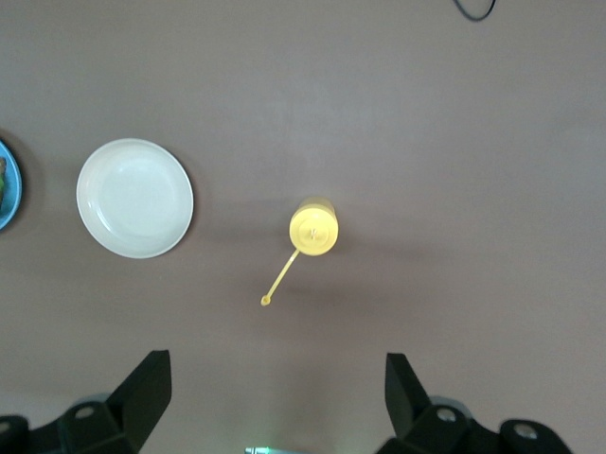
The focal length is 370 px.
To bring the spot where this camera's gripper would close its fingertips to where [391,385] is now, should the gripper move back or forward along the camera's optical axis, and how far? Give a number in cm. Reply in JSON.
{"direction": "back", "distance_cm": 2.5}

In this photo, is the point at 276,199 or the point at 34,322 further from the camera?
the point at 34,322

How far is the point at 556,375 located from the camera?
0.659m

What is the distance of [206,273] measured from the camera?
649 millimetres

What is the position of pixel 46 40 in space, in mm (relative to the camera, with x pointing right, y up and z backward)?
(-421, 307, -592)

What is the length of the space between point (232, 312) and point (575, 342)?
0.615 metres

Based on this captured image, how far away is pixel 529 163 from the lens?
0.598m

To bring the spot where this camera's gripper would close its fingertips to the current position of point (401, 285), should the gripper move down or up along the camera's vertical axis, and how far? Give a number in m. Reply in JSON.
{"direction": "down", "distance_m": 0.039}

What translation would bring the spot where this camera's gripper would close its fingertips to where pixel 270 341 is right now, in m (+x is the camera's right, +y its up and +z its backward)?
(-0.053, -0.147, -0.503)

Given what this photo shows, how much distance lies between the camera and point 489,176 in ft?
1.982

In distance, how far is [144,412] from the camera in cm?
12.6

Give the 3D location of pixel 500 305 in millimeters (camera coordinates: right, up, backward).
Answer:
(343, -135, -640)

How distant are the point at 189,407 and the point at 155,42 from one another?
65.2 centimetres

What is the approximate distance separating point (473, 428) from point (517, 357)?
67.0cm

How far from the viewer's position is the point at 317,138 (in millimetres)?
603

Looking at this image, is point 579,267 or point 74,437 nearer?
point 74,437

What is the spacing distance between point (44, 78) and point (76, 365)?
1.692 ft

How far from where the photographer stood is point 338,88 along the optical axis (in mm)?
589

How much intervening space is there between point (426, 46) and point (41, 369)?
89.8 cm

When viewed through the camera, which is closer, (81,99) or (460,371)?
(81,99)

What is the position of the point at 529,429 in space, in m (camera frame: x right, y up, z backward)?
(0.058, -0.052, -0.094)

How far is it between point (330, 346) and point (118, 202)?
1.476 ft

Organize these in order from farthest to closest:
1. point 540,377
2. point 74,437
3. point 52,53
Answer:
1. point 540,377
2. point 52,53
3. point 74,437

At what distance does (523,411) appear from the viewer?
0.672 metres

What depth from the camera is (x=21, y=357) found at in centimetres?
68.9

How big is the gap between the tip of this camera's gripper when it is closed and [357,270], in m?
0.485

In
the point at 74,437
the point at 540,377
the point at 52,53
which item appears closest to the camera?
the point at 74,437
